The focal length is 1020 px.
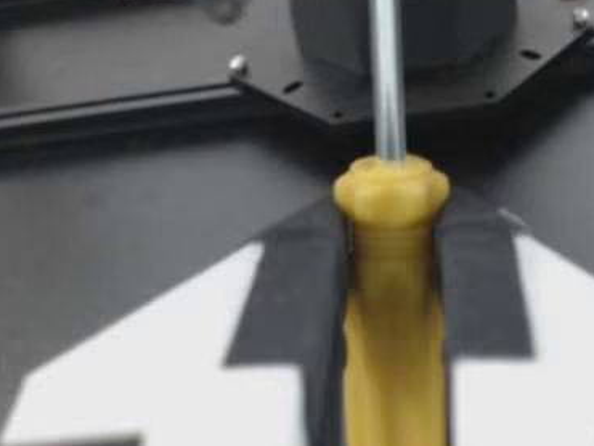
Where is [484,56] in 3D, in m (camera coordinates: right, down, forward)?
(0.100, -0.089, 0.542)

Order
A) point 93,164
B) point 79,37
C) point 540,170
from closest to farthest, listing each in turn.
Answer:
1. point 540,170
2. point 93,164
3. point 79,37

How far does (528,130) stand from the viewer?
0.529m

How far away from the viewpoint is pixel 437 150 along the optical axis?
530 millimetres

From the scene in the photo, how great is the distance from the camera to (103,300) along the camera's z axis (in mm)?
487

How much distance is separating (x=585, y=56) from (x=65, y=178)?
0.293 m

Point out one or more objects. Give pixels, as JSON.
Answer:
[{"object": "handle", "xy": [395, 374]}]

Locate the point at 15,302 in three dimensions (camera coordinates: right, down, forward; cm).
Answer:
(-13.3, 3.8, 49.8)

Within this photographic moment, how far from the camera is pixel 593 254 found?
45.0cm

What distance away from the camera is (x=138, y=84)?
24.72 inches

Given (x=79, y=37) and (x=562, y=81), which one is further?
(x=79, y=37)

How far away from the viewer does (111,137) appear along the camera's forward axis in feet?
1.942

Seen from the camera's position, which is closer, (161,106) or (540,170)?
(540,170)

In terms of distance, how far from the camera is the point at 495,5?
0.541 metres

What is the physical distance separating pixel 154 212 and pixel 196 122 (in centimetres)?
7.8

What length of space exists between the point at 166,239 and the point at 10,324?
8.3 cm

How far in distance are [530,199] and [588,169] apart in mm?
36

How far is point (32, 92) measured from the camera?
2.110 feet
